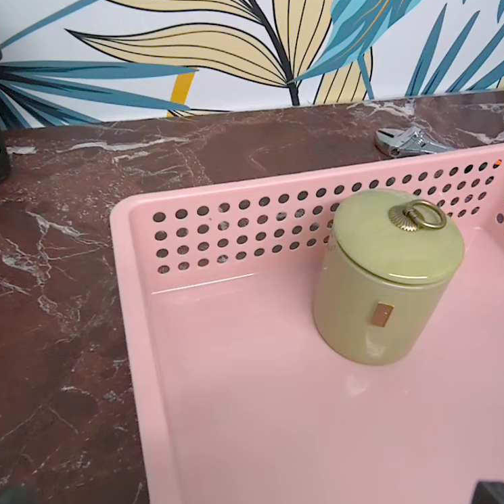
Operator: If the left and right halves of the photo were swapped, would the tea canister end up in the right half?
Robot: no
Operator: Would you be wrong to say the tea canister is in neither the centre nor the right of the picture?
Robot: yes
